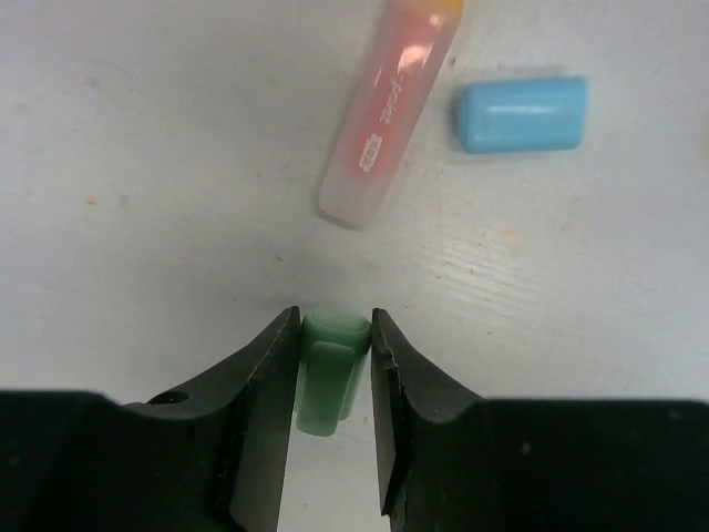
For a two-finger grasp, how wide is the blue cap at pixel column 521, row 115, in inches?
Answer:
My estimate is 0.9 in.
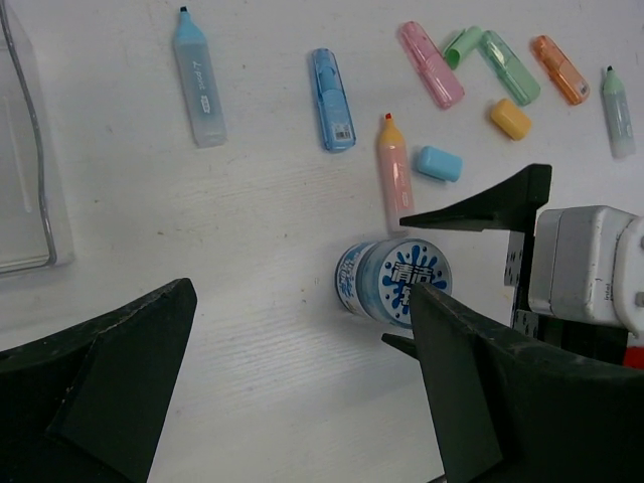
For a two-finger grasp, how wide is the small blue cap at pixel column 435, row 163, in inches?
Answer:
My estimate is 0.9 in.
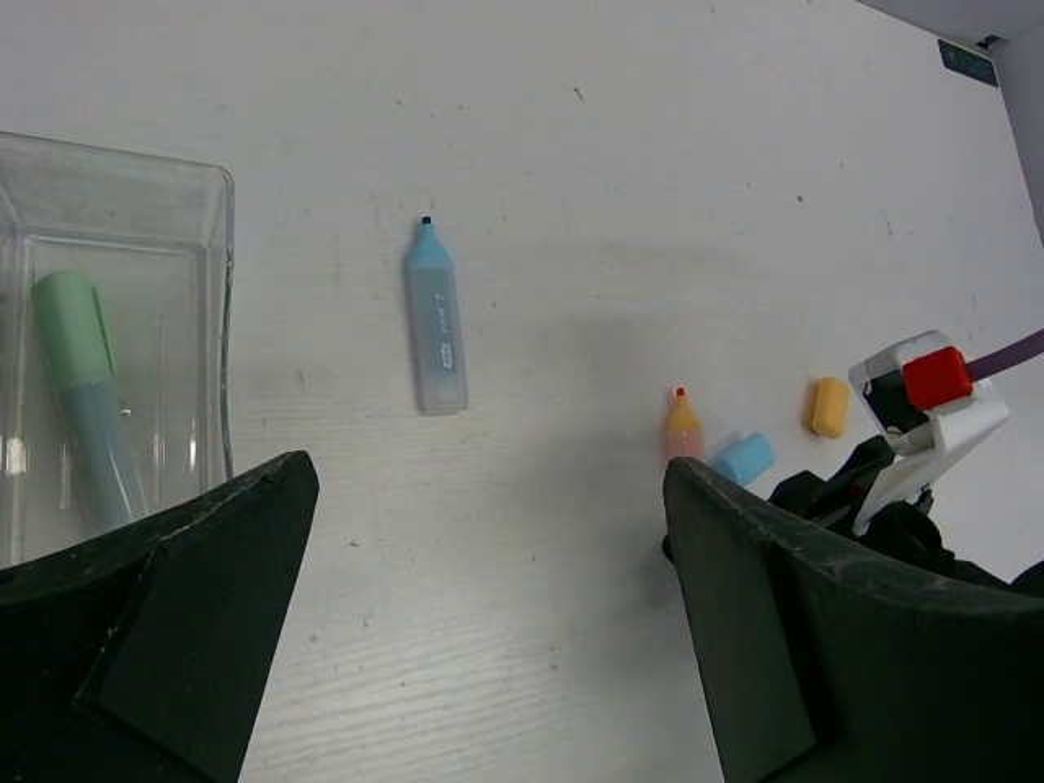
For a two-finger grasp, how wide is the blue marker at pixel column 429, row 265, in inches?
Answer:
My estimate is 0.9 in.
